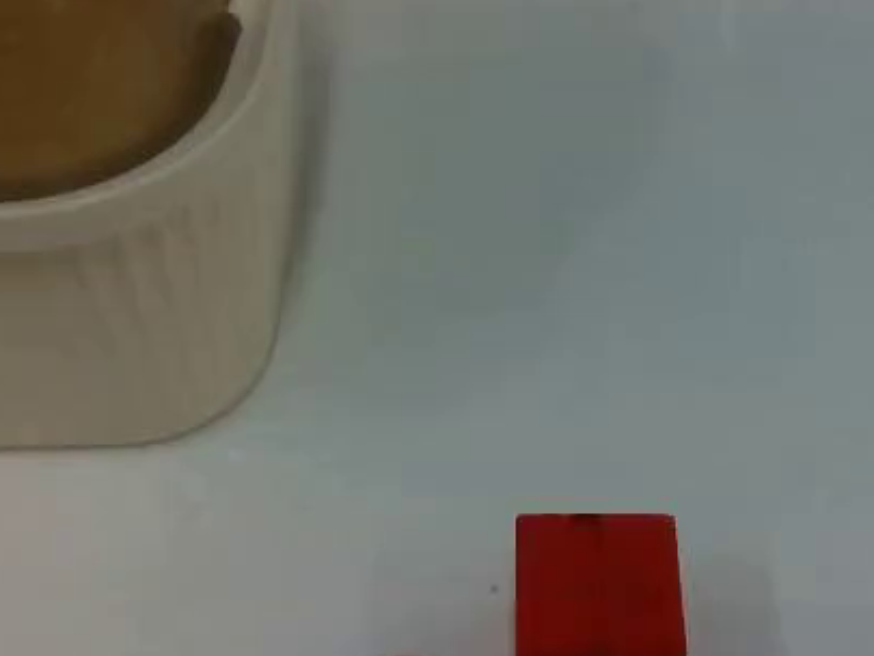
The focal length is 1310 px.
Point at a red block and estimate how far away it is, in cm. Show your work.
Location: (601, 620)
Opposite edges: (514, 621), (685, 621)
Span in pixels = 685 - 514 = 171 px
Actual span ≈ 4.9 cm
Depth = focal length * actual span / span in pixels = 1310 * 4.9 / 171 = 37.5 cm
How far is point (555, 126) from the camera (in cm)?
60.5
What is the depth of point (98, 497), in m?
0.475
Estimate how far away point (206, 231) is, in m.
0.420
